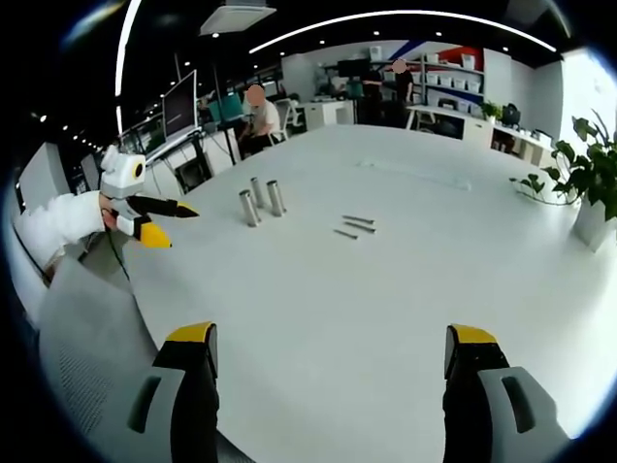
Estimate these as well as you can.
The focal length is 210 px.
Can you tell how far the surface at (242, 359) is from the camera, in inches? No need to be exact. 7 inches
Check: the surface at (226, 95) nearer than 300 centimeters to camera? Yes
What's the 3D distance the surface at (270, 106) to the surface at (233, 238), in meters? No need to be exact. 2.37 meters
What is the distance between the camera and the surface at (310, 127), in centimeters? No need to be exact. 341 centimeters
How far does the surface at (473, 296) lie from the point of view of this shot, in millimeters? 178 millimeters
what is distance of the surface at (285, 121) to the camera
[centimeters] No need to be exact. 258 centimeters
